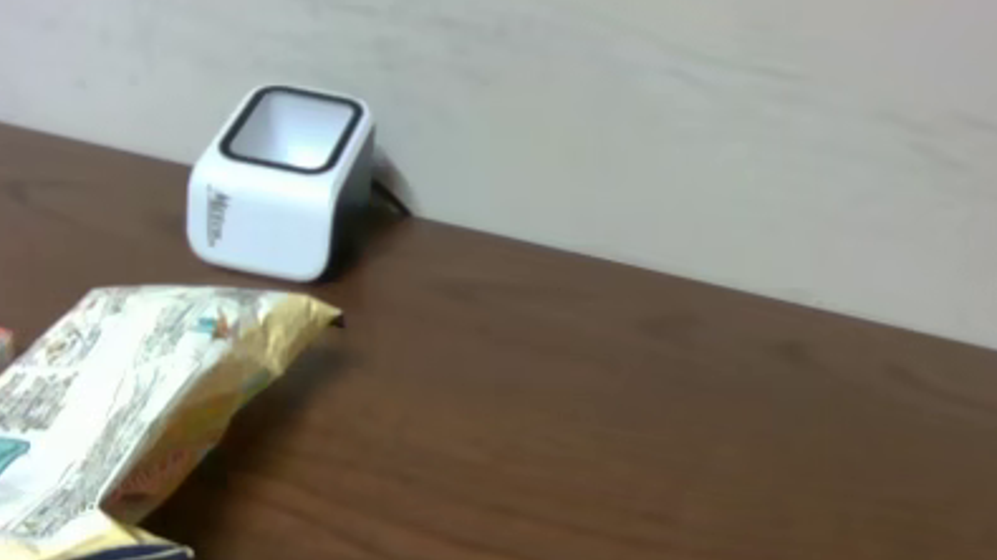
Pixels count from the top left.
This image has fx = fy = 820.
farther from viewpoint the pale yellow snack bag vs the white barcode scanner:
white barcode scanner
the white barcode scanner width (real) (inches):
4.2
